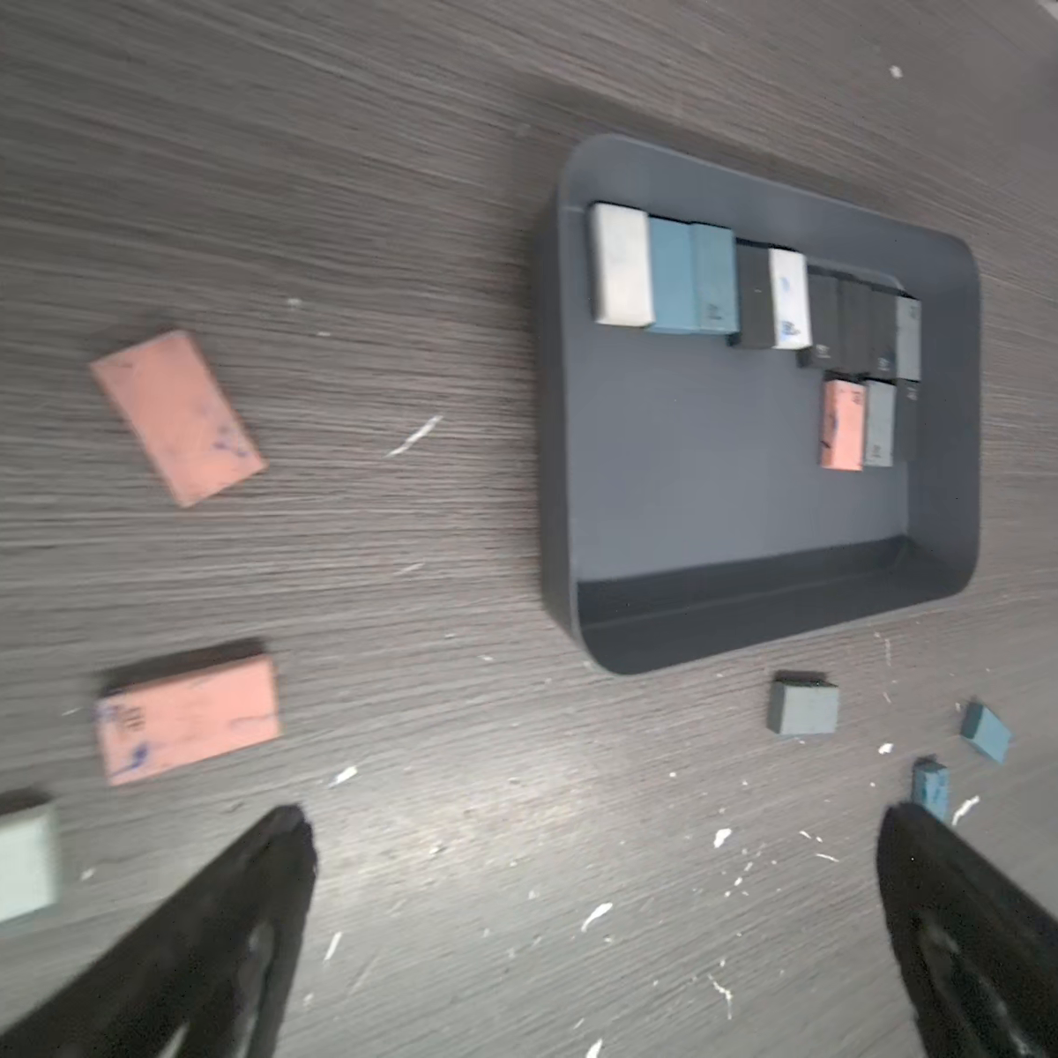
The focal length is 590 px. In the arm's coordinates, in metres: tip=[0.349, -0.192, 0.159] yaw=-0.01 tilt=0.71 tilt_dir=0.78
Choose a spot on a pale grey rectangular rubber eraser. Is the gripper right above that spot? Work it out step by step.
Pale grey rectangular rubber eraser: at (801, 699)
Spot straight below the gripper: (386, 661)
Gap right in the picture ~ 0.214 m
Gap up in the picture ~ -0.044 m
Picture right, in the arm's axes = (cos(yaw), sin(yaw)) = (cos(-0.01), sin(-0.01)) = (1.000, -0.010)
Picture up, in the arm's axes = (-sin(yaw), cos(yaw)) = (0.010, 1.000)
Move = gap right * picture right + gap up * picture up = 0.214 * (1.000, -0.010) + (-0.044) * (0.010, 1.000) = (0.214, -0.046) m
Target = tip + move = (0.349, -0.192) + (0.214, -0.046) = (0.563, -0.238) m
Distance to move = sqrt(0.214**2 + (-0.046)**2) = 0.219 m
Lined up (within 0.02 m)? 0.219 >= 0.02, so no
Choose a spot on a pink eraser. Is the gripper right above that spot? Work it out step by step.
Pink eraser: at (154, 376)
Spot straight below the gripper: (386, 661)
Gap right in the picture ~ -0.068 m
Gap up in the picture ~ 0.088 m
Picture right, in the arm's axes = (cos(yaw), sin(yaw)) = (cos(-0.01), sin(-0.01)) = (1.000, -0.010)
Picture up, in the arm's axes = (-sin(yaw), cos(yaw)) = (0.010, 1.000)
Move = gap right * picture right + gap up * picture up = -0.068 * (1.000, -0.010) + 0.088 * (0.010, 1.000) = (-0.067, 0.089) m
Target = tip + move = (0.349, -0.192) + (-0.067, 0.089) = (0.282, -0.103) m
Distance to move = sqrt((-0.067)**2 + 0.089**2) = 0.111 m
Lined up (within 0.02 m)? 0.111 >= 0.02, so no
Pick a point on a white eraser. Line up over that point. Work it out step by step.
White eraser: at (619, 244)
Spot straight below the gripper: (386, 661)
Gap right in the picture ~ 0.090 m
Gap up in the picture ~ 0.156 m
Picture right, in the arm's axes = (cos(yaw), sin(yaw)) = (cos(-0.01), sin(-0.01)) = (1.000, -0.010)
Picture up, in the arm's axes = (-sin(yaw), cos(yaw)) = (0.010, 1.000)
Move = gap right * picture right + gap up * picture up = 0.090 * (1.000, -0.010) + 0.156 * (0.010, 1.000) = (0.092, 0.155) m
Target = tip + move = (0.349, -0.192) + (0.092, 0.155) = (0.441, -0.037) m
Distance to move = sqrt(0.092**2 + 0.155**2) = 0.180 m
Lined up to begin with (within 0.02 m)? 0.180 >= 0.02, so no
